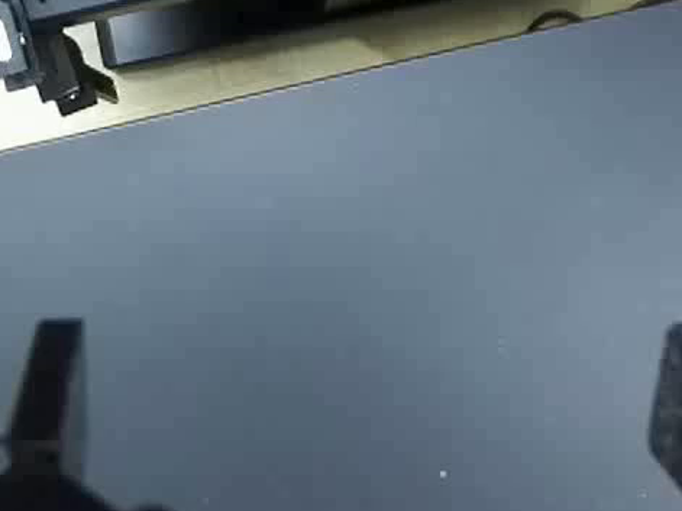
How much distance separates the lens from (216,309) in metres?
0.542

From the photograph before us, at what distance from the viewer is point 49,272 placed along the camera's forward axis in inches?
21.04

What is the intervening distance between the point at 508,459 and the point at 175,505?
0.172 metres

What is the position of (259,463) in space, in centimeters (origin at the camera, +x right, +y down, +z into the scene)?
(-4.3, 10.8, 55.1)

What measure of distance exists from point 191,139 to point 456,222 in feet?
0.458

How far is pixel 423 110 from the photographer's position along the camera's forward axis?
54.1 cm

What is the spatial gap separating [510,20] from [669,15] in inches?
30.14

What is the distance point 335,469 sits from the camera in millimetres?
554

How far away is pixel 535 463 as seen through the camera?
562mm

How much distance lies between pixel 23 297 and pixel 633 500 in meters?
0.327

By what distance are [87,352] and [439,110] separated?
0.713ft

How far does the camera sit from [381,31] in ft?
4.206

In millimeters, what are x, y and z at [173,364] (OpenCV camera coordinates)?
(-87, 56, 543)

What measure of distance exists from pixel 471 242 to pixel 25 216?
0.745 ft

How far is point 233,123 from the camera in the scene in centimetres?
53.4

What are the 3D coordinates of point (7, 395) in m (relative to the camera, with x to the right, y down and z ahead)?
(-0.174, 0.074, 0.539)

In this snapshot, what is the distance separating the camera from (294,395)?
550 mm

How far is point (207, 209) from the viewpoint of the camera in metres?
0.538
